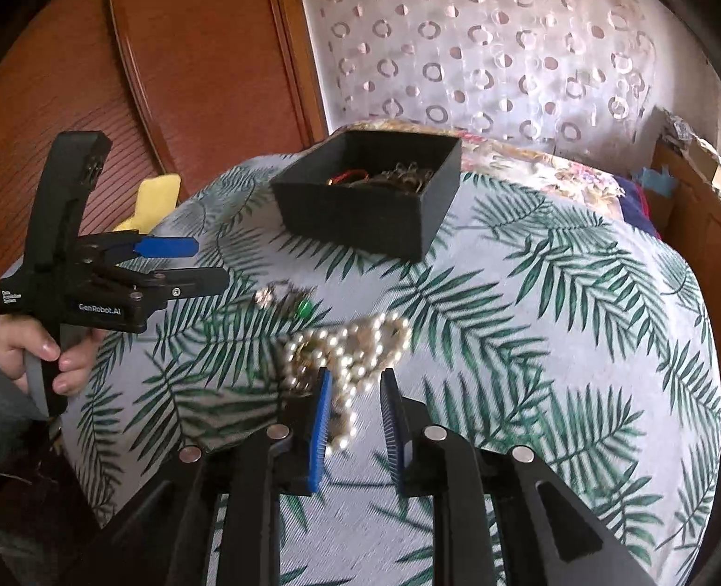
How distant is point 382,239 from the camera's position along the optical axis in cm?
20.4

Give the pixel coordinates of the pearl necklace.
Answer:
(353, 351)

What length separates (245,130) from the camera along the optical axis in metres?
0.934

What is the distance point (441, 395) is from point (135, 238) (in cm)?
25.0

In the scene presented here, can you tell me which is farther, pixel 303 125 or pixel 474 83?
pixel 474 83

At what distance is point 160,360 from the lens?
179 mm

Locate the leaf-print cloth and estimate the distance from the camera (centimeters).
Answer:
(545, 365), 13.7 centimeters

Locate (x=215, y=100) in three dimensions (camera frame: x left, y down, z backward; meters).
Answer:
(0.508, -0.691, -0.757)

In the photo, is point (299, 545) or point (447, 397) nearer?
point (299, 545)

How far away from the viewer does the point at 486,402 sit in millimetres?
131

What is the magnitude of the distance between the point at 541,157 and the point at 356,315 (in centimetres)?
123.8

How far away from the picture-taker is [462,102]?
5.003 ft

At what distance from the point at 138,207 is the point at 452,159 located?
62.5cm

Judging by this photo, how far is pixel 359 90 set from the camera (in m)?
1.772

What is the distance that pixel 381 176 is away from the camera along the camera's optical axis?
0.894 ft

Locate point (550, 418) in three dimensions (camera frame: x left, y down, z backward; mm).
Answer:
(-101, 65, -117)

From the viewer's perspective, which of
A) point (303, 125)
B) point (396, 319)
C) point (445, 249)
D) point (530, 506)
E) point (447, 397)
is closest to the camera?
point (530, 506)

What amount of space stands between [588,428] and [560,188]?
3.282 ft

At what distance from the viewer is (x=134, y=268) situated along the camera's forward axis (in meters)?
0.278
